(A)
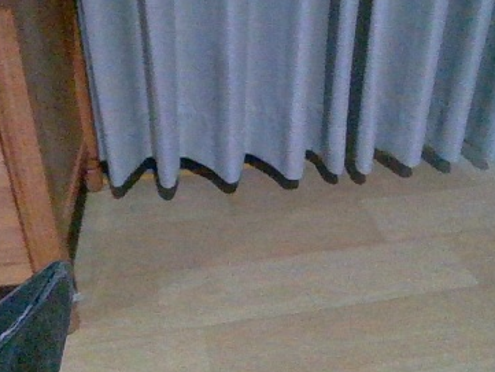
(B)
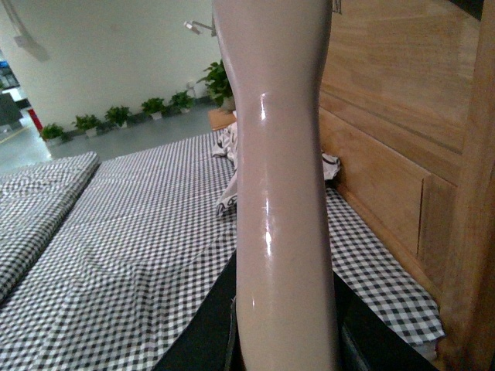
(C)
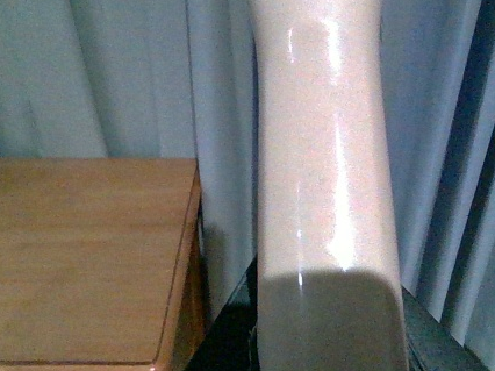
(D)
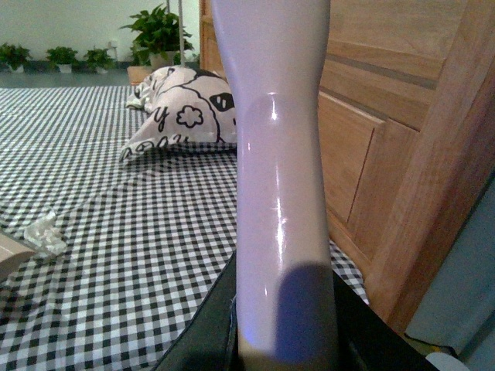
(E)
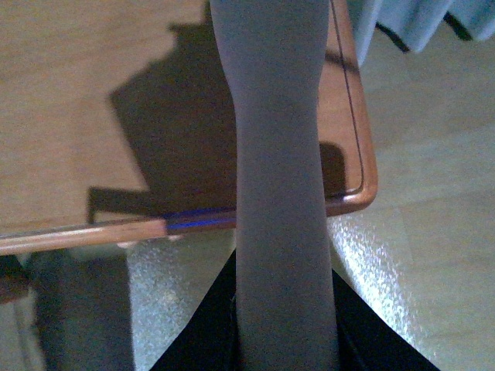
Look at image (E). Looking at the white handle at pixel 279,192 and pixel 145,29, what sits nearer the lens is the white handle at pixel 279,192.
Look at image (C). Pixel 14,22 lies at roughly 27.0 inches from the camera.
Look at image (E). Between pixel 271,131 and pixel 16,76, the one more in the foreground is pixel 271,131.
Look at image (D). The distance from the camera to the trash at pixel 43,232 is 20.2 inches.
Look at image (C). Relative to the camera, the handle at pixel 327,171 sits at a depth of 2.9 inches.
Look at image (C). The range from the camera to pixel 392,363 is 2.7 inches.
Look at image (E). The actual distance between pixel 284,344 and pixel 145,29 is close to 7.1 inches.
